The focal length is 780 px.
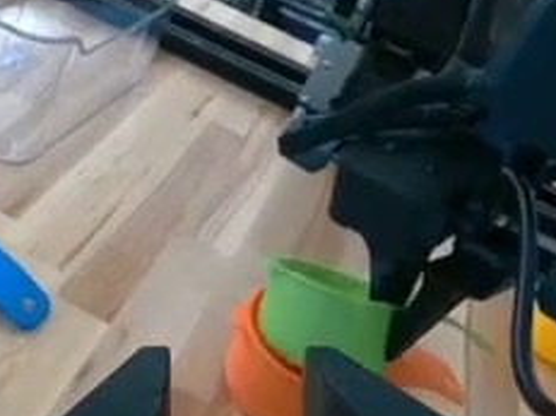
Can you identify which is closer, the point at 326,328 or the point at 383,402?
the point at 383,402

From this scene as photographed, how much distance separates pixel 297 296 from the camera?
0.402m

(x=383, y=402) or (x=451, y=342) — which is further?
(x=451, y=342)

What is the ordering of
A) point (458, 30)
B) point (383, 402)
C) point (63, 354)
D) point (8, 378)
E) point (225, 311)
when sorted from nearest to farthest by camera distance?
point (383, 402)
point (8, 378)
point (63, 354)
point (225, 311)
point (458, 30)

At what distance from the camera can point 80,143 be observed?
23.27 inches

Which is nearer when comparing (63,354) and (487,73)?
(487,73)

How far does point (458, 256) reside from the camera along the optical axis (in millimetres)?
365

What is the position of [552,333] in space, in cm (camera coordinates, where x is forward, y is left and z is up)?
(59.5, -19.8, -9.2)

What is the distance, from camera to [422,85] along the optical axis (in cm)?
34.9

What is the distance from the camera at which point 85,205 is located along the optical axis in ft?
1.751

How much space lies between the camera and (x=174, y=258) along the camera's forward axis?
528 millimetres

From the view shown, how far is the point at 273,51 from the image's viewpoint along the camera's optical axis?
82.7 cm

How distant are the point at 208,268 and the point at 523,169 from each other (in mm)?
254

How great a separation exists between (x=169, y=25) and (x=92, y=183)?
0.295 m

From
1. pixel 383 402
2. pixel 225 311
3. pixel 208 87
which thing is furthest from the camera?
pixel 208 87

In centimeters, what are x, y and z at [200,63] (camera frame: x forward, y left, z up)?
(77.9, 7.8, 14.3)

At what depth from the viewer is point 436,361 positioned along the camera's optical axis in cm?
49.9

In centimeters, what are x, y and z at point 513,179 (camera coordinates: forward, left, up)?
(33.6, -9.5, 1.1)

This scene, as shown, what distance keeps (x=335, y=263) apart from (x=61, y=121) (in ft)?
0.760

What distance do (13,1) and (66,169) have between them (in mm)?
262

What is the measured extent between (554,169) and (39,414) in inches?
10.57

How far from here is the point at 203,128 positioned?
0.685 m
